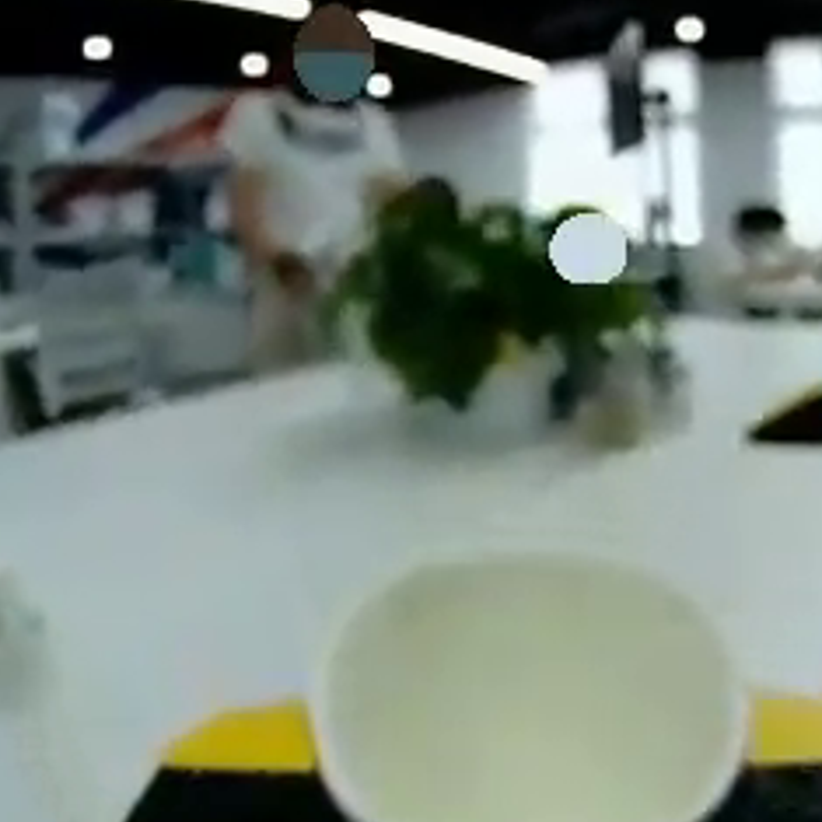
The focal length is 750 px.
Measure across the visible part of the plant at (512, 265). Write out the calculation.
Physical span ≈ 29.0 cm
Opposite edges: (390, 370), (581, 206)
Apparent span = √((581 - 390)² + (370 - 206)²) = 252 px
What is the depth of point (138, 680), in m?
0.380
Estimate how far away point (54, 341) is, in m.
2.495
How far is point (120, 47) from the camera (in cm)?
489.5
